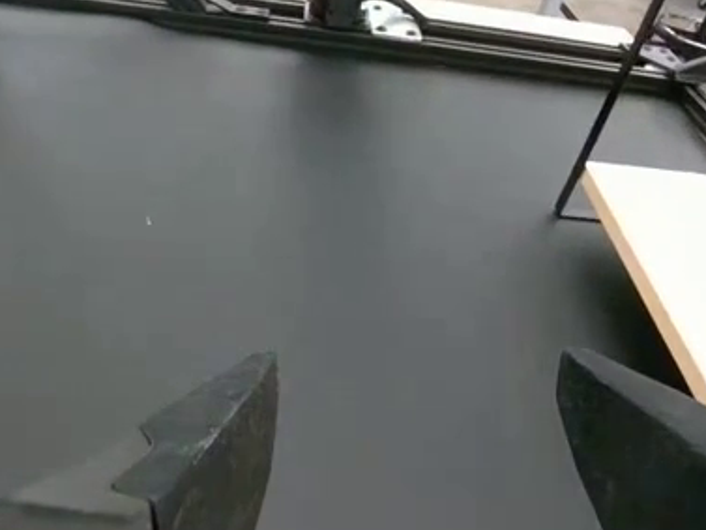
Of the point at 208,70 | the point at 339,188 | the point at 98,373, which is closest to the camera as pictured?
the point at 98,373

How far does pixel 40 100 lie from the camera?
17.53 inches

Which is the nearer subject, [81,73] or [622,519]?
[622,519]

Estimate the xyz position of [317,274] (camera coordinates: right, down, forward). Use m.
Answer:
(-0.021, 0.006, 0.359)

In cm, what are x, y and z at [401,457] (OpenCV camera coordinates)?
(2.3, 9.0, 28.1)

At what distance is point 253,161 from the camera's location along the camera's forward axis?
16.92 inches

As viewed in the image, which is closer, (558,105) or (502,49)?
(558,105)

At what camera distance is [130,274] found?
1.105 ft

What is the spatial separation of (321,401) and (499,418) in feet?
0.298

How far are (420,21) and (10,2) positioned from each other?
37.8 cm

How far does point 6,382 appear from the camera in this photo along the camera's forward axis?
278mm

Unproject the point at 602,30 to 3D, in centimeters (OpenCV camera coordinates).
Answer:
(29.4, -27.7, 71.2)

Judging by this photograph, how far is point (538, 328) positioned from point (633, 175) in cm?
13.9

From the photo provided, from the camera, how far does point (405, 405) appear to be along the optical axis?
0.303m

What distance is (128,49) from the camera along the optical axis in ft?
1.700

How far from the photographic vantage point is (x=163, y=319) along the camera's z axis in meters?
0.319

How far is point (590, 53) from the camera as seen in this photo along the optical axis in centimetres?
64.4

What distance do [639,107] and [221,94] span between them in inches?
15.90

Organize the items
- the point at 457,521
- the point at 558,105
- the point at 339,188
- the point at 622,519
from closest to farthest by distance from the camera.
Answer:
the point at 622,519 < the point at 457,521 < the point at 339,188 < the point at 558,105

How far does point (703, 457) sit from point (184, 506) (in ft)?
0.187

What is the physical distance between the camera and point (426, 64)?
589mm

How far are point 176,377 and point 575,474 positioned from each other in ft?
0.650

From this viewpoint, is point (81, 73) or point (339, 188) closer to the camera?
point (339, 188)
